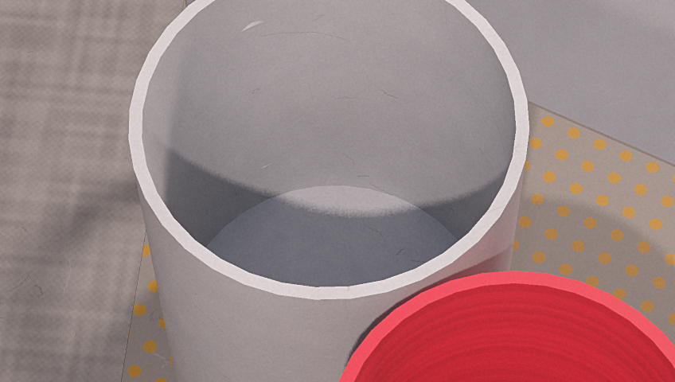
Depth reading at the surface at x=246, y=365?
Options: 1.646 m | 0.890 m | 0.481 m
0.481 m
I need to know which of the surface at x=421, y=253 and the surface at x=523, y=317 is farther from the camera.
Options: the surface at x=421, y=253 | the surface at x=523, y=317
the surface at x=421, y=253
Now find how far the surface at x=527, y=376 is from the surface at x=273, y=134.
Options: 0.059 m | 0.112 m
0.112 m
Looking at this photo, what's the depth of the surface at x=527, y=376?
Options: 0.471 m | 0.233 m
0.471 m
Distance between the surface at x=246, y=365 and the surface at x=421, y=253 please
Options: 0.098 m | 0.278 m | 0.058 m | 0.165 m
0.098 m
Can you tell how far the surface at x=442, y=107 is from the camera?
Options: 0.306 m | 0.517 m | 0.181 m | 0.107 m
0.517 m
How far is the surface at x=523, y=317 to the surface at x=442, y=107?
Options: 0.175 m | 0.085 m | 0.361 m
0.085 m
